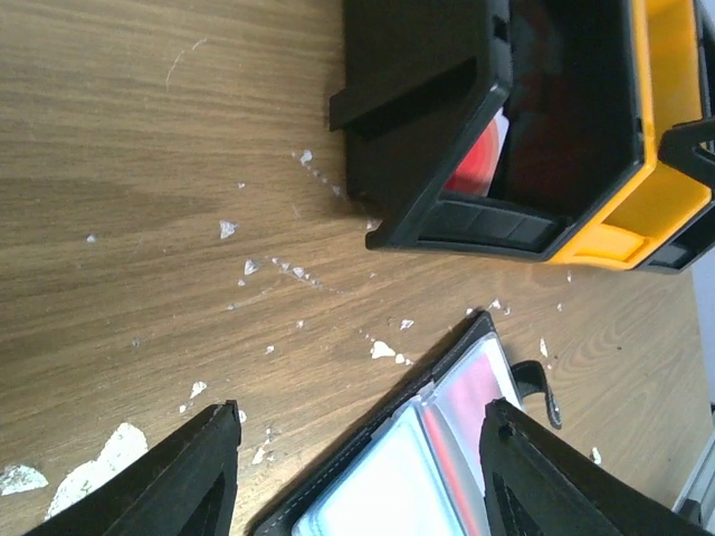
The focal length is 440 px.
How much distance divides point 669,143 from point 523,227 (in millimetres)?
94

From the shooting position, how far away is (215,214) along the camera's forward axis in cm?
14.6

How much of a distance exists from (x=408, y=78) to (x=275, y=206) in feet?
0.208

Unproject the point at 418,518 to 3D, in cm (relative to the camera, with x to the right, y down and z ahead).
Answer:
(2.7, 10.5, 18.5)

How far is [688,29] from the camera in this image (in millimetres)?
275

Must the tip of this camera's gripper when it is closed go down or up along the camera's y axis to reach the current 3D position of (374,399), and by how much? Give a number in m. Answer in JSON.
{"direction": "down", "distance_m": 0.019}

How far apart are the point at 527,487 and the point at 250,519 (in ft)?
0.357

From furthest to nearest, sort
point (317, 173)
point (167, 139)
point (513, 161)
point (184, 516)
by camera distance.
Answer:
1. point (513, 161)
2. point (317, 173)
3. point (167, 139)
4. point (184, 516)

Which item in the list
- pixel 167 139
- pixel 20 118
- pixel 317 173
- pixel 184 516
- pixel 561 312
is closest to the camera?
pixel 184 516

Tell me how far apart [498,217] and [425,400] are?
86 mm

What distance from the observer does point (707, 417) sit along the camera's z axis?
0.525 metres

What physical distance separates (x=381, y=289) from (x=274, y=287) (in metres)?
0.053

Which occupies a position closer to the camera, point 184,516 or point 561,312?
point 184,516

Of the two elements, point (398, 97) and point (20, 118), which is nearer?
point (20, 118)

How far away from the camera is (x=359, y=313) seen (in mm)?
183

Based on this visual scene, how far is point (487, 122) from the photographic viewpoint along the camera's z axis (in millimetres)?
128

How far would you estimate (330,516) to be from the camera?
152 mm

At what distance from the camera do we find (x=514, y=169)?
0.232 metres

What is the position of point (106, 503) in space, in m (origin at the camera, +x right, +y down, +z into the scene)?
(-0.032, 0.030, 0.056)

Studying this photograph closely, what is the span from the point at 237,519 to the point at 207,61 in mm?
154

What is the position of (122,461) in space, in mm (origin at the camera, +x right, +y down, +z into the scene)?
(-66, 54, 123)

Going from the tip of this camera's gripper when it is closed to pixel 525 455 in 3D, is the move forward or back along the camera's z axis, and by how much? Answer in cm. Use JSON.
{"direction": "back", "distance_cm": 2.3}

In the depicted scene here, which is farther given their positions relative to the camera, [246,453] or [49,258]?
[246,453]

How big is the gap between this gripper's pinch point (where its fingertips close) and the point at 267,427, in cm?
6.8

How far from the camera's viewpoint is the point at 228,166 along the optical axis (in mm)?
150

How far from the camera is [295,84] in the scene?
0.559 ft

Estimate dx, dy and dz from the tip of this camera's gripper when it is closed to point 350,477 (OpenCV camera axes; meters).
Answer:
(-0.003, 0.042, 0.066)
